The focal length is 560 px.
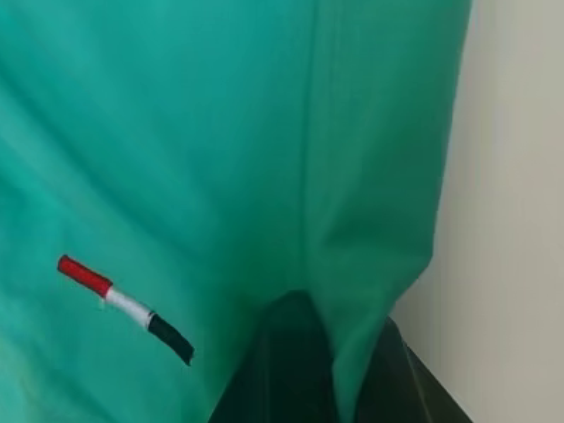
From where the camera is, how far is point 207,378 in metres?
0.09

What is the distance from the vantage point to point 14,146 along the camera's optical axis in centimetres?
10.4

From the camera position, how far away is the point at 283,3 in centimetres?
9.0

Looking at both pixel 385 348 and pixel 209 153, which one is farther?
pixel 209 153

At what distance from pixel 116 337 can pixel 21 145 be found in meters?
0.04

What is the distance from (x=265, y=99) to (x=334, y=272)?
0.03 m

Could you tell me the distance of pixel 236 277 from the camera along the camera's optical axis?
92mm

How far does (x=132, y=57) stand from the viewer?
0.10 meters

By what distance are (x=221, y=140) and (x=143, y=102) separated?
0.02 m

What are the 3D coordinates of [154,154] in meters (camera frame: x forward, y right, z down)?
(0.096, -0.022, -0.009)

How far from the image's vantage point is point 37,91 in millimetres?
104

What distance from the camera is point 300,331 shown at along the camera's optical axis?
0.07m

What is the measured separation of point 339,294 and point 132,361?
0.144ft

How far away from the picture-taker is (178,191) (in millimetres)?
94

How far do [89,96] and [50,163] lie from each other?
0.01m

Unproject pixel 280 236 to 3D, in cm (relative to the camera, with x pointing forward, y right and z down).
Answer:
(9.0, 0.0, 0.4)

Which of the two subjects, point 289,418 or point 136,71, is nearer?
point 289,418

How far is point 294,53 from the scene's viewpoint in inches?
3.52

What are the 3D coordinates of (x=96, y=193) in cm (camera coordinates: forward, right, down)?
(9.8, -3.2, -0.3)

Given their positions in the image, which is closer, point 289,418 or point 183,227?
point 289,418
